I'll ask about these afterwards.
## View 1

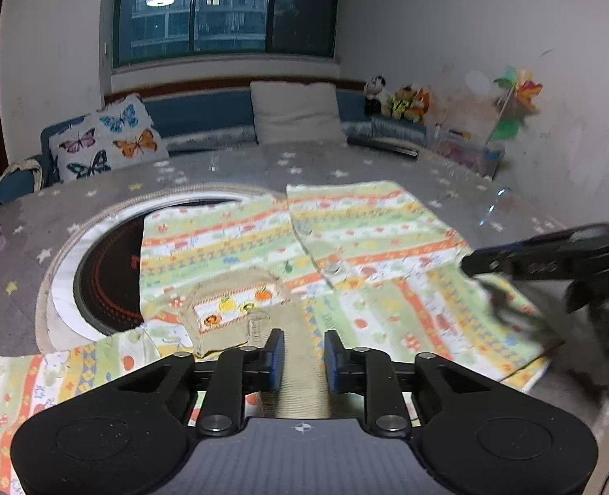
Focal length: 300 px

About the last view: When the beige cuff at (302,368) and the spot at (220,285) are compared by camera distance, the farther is the spot at (220,285).
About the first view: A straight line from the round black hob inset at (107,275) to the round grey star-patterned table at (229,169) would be 0.280 metres long.
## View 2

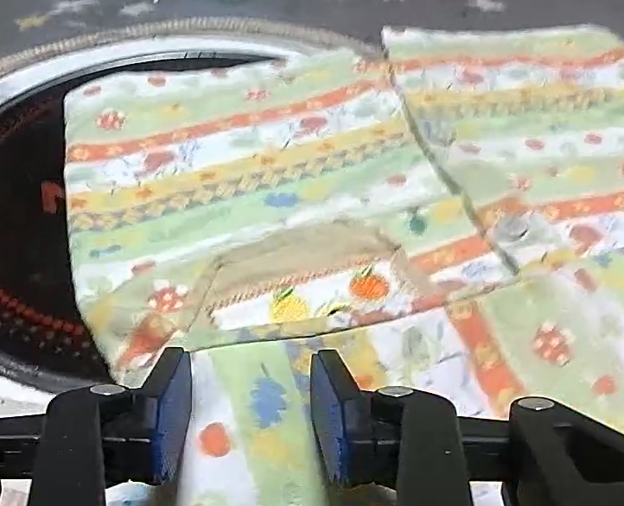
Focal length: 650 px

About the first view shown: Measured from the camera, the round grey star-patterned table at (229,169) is 0.466 metres away.
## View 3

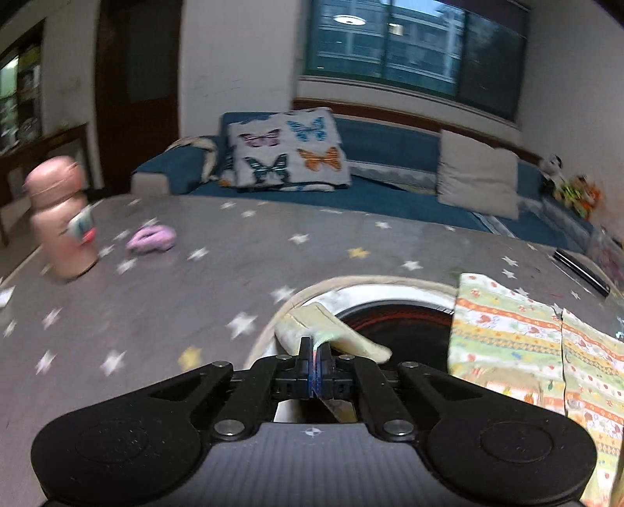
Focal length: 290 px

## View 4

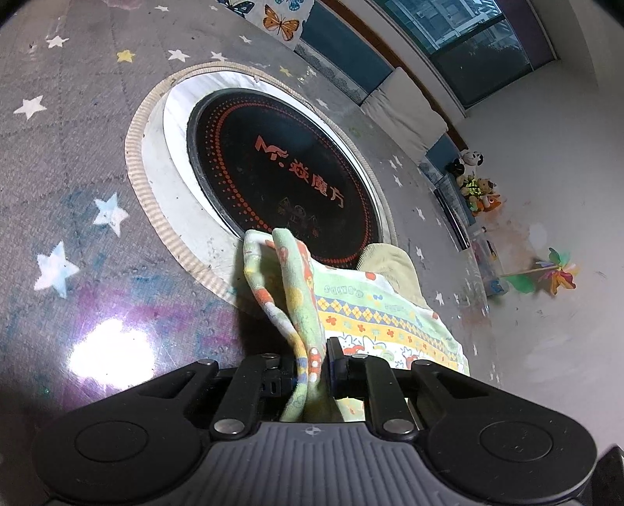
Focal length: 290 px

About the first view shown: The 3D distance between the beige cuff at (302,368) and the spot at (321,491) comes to 0.126 metres.
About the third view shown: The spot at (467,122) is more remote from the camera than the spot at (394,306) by 1.723 metres.
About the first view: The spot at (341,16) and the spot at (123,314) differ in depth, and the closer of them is the spot at (123,314).
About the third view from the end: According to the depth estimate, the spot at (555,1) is 0.450 metres from the camera.
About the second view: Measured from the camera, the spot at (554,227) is 0.233 metres away.
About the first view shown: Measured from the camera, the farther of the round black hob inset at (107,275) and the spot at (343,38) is the spot at (343,38).
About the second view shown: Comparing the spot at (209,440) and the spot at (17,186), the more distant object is the spot at (17,186).
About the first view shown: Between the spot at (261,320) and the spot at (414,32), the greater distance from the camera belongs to the spot at (414,32).
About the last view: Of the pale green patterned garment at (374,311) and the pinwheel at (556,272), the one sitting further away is the pinwheel.
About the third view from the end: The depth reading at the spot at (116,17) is 0.393 metres.
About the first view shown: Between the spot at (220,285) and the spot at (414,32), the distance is 2.341 metres.
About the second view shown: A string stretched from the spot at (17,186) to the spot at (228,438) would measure 0.169 metres.
